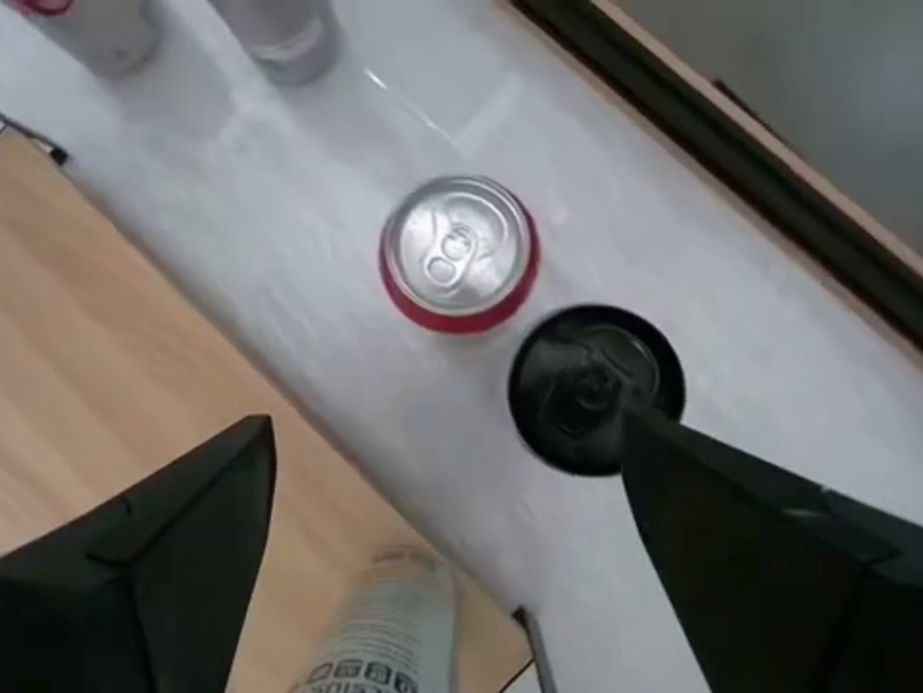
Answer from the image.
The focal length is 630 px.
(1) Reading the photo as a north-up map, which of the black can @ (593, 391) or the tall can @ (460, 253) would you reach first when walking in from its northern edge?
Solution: The tall can.
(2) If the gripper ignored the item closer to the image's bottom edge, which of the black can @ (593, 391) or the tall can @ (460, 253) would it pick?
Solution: The tall can.
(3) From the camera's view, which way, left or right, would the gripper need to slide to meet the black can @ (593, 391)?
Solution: Right.
